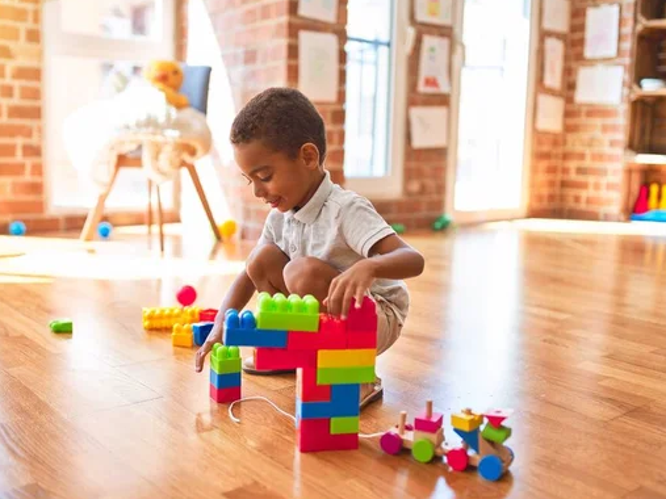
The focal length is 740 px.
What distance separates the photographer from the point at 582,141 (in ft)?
15.9

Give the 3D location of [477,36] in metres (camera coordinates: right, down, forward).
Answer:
(0.85, -1.26, 4.41)

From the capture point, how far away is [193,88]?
309 cm

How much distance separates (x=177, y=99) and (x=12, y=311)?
4.36ft

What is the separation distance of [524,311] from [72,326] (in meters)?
1.20

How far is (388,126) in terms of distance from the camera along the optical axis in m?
3.89

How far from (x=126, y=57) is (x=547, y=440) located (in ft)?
9.76

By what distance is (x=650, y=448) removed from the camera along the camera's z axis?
1153 mm

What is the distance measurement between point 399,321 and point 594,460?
0.40m

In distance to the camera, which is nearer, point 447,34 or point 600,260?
point 600,260

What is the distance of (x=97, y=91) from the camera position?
3.52 meters

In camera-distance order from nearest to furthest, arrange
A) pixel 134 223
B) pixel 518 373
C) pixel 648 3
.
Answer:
1. pixel 518 373
2. pixel 134 223
3. pixel 648 3

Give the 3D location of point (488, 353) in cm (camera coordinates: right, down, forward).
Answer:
(34, 23, 166)

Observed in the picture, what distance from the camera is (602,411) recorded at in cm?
131

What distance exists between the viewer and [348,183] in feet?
12.3

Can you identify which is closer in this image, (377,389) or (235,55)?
(377,389)

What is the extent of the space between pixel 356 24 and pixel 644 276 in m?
1.88

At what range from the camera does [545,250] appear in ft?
10.9

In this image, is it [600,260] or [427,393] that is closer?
[427,393]

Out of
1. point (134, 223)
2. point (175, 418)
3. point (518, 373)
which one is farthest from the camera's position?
point (134, 223)

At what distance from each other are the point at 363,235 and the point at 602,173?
3923mm

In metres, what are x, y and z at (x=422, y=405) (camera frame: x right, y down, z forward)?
(0.16, 0.28, 1.32)

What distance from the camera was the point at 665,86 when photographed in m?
4.51
